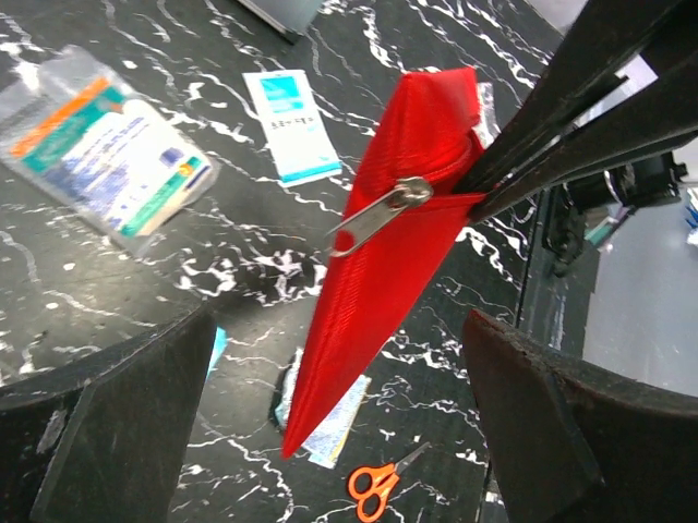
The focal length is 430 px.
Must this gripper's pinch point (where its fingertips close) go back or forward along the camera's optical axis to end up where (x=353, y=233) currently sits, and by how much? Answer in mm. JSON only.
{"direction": "back", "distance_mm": 36}

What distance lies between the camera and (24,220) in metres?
0.27

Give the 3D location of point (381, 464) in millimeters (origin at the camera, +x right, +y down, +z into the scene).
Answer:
(35, 174, 370)

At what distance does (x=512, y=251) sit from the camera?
1.629ft

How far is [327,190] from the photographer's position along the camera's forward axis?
1.258 ft

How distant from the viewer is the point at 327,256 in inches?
14.72

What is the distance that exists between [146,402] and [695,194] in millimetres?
958

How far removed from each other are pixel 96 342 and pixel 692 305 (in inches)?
33.81

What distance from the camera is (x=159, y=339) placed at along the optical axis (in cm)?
11.1

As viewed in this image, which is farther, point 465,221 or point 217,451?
point 217,451

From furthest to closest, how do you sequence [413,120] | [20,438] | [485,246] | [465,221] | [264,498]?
1. [485,246]
2. [264,498]
3. [465,221]
4. [413,120]
5. [20,438]

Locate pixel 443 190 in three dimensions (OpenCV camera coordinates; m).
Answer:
(0.030, -0.022, 0.126)

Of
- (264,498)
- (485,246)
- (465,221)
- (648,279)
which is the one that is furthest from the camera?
(648,279)

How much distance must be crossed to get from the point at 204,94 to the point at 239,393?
0.24 meters

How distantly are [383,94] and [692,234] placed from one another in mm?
649

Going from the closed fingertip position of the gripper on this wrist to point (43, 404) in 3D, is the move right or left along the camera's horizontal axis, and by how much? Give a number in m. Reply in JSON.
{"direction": "left", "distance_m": 0.046}

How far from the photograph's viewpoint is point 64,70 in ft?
0.95

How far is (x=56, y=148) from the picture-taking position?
0.914 ft

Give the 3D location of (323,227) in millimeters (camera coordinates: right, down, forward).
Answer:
(-16, -33, 376)

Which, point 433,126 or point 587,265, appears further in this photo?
point 587,265

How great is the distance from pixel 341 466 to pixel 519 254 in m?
0.31

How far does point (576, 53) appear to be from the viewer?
10.8 centimetres

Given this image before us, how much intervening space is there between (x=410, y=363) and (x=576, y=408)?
33.2 centimetres

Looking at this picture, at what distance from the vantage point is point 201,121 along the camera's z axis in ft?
1.10

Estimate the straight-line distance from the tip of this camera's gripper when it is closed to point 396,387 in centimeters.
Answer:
26.3

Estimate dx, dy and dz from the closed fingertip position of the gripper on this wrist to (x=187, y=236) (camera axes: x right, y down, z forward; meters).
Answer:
(-0.113, -0.039, 0.168)
